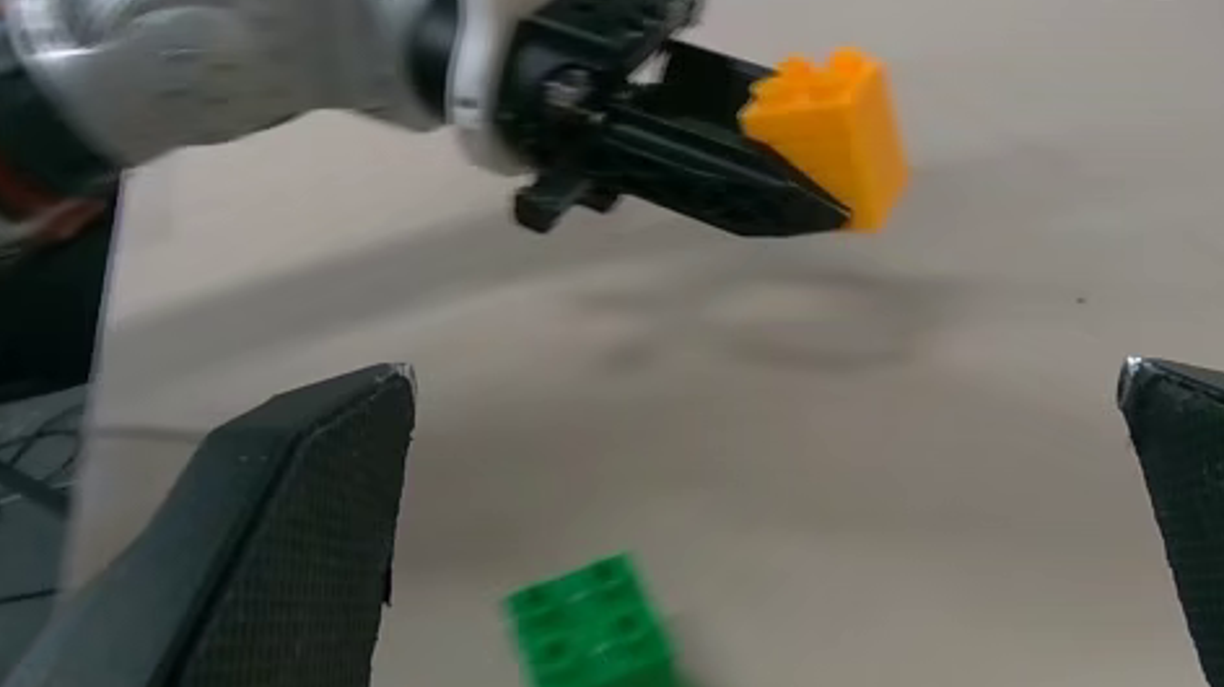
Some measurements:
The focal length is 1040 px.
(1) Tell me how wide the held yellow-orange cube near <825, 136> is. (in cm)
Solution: 3.3 cm
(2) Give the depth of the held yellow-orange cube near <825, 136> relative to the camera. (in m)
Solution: 0.261 m
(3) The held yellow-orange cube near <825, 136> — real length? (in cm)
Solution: 4.7 cm
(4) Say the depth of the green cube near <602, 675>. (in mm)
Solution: 202 mm
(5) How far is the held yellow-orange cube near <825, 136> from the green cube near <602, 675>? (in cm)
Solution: 13.9 cm
